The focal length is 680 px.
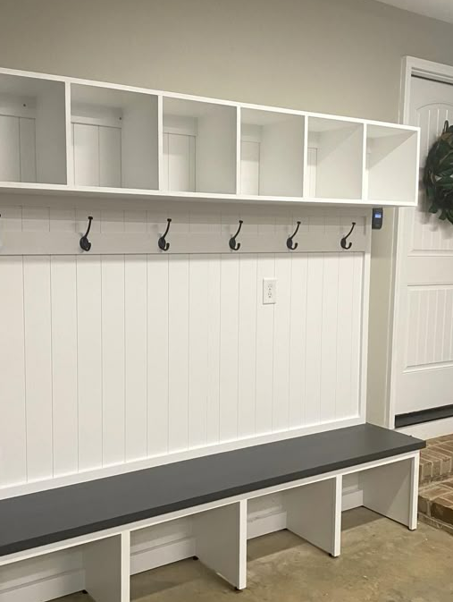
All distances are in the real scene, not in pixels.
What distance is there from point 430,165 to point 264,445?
5.96 feet

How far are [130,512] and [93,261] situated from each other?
0.91 m

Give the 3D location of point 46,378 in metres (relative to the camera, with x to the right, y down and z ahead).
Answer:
(-0.65, 0.28, 2.43)

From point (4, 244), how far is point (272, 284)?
1192 mm

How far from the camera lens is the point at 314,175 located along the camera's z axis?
122 inches

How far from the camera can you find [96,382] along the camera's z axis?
8.36 feet

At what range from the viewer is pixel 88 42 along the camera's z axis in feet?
7.99

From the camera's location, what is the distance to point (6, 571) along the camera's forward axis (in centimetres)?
243

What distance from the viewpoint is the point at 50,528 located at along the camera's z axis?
212 cm

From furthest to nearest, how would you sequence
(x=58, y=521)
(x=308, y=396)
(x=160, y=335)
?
(x=308, y=396)
(x=160, y=335)
(x=58, y=521)

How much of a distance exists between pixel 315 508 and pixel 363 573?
1.09ft

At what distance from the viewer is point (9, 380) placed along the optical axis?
236 cm

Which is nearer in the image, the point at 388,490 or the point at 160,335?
the point at 160,335

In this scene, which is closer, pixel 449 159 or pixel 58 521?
pixel 58 521

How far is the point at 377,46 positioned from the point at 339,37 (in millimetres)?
262

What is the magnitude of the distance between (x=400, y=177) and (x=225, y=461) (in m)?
1.51

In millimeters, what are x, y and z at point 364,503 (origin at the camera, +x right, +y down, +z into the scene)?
(708, 1033, 3462)

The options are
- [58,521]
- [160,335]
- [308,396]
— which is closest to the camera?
[58,521]

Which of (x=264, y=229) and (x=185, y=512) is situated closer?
(x=185, y=512)

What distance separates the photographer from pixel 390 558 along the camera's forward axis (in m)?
2.94

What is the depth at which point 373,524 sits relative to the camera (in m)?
3.26

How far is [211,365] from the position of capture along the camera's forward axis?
9.35ft

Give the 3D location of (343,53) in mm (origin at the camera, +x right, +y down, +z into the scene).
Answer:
(544, -1152, 3181)
